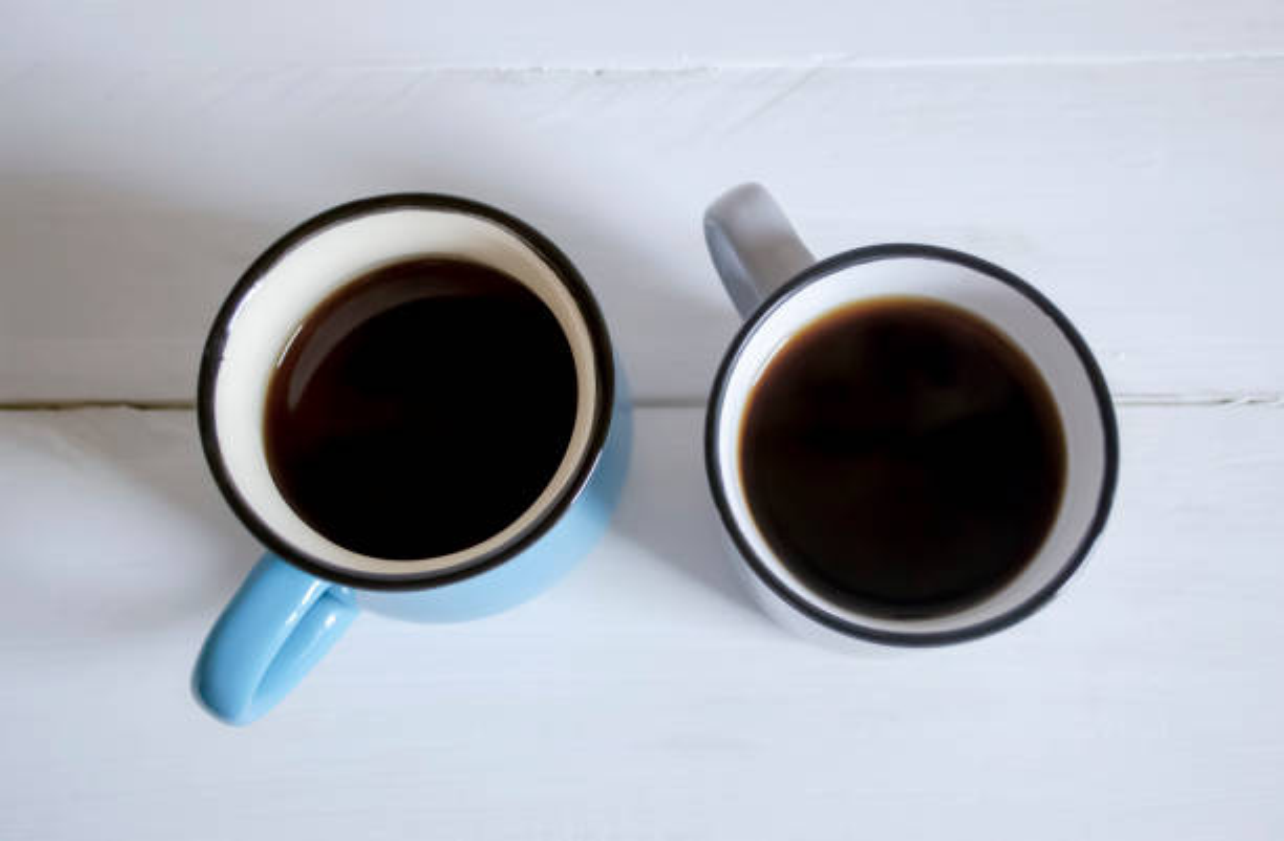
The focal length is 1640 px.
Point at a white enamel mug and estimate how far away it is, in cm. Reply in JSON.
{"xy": [882, 273], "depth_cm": 35.0}
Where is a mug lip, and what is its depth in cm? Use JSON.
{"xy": [366, 210], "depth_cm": 34.3}
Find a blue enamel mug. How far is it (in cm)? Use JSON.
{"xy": [324, 567], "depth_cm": 32.0}
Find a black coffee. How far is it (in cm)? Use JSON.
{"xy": [901, 458], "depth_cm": 36.7}
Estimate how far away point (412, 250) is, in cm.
36.4
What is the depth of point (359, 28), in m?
0.410
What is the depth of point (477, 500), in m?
0.359
